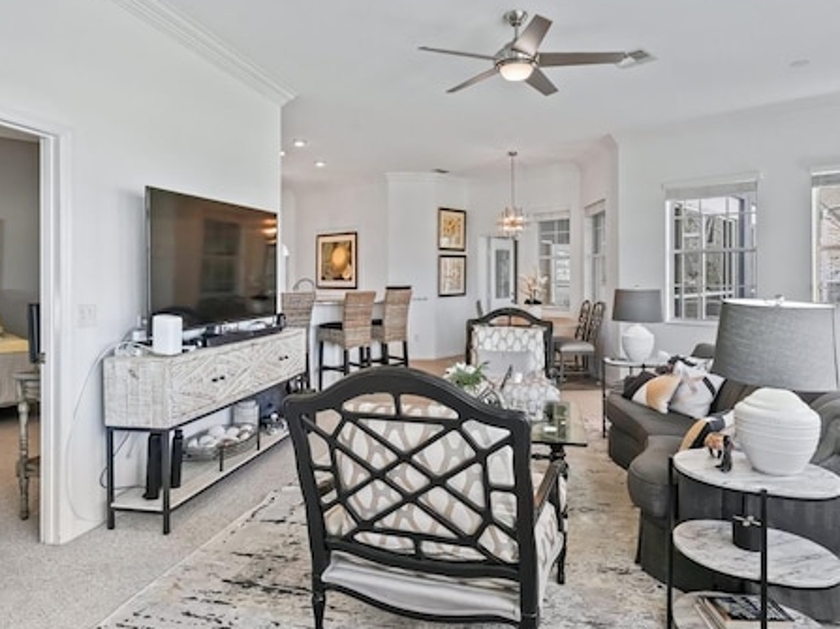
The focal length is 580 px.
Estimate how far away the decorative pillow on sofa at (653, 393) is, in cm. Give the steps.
Opposite edges: (670, 373), (653, 410)
True span ≈ 25.4 cm
Span in the image = √((670 - 653)² + (410 - 373)²) = 41 px
Distance = focal length · true span / span in the image = 580 · 25.4 / 41 = 359.3 cm
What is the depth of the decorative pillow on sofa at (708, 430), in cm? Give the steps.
Opposite edges: (680, 445), (732, 419)
True span ≈ 25.6 cm
Span in the image = √((732 - 680)² + (445 - 419)²) = 58 px
Distance = focal length · true span / span in the image = 580 · 25.6 / 58 = 256.0 cm
